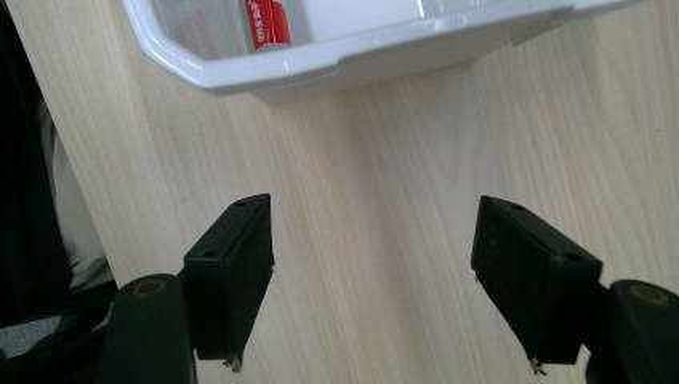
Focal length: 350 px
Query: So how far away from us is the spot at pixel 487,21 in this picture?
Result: 3.9 in
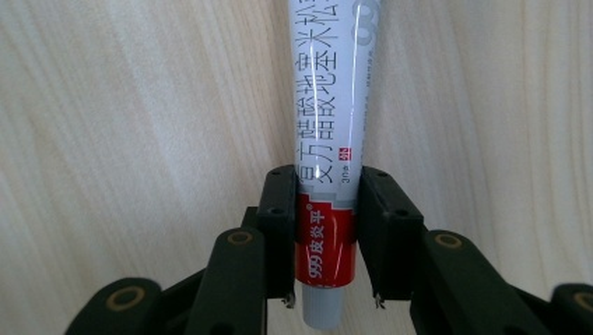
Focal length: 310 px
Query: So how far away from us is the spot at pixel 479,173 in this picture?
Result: 5.1 in
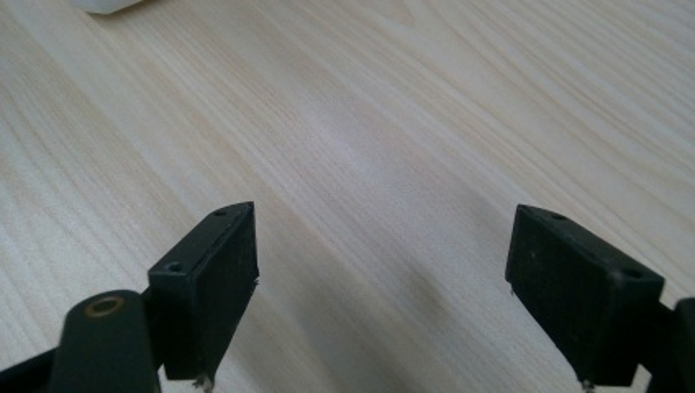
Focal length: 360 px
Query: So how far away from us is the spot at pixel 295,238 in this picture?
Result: 5.1 in
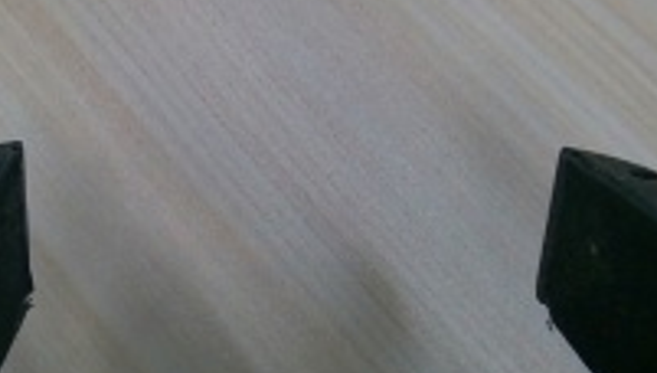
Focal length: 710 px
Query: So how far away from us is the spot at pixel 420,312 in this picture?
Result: 5.3 in
